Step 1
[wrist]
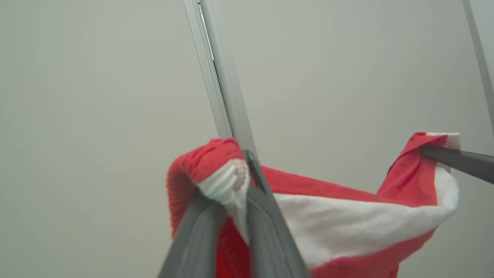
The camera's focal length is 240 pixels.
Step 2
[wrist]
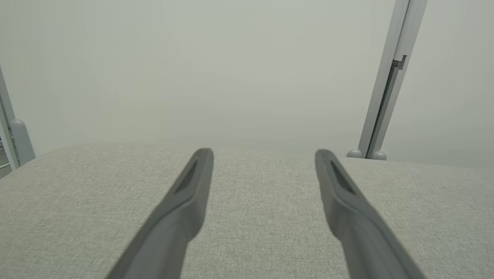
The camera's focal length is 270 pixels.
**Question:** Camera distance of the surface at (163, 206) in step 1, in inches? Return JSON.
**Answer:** {"value_in": 15.2}

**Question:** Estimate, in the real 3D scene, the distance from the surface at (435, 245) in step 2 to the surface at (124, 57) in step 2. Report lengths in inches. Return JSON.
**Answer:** {"value_in": 28.3}

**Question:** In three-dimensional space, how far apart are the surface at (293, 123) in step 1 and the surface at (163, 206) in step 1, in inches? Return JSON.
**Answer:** {"value_in": 11.9}

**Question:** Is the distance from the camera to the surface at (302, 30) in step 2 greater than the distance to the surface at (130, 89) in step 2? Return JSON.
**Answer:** {"value": false}

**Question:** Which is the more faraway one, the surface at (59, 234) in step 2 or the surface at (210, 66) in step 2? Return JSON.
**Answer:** {"value": "surface at (210, 66) in step 2"}

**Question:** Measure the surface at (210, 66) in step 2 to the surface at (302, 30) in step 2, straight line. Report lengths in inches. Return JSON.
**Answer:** {"value_in": 9.3}

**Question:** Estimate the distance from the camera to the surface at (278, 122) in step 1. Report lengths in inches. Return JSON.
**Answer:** {"value_in": 19.5}

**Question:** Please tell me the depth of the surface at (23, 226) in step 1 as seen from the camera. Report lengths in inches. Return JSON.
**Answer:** {"value_in": 12.1}

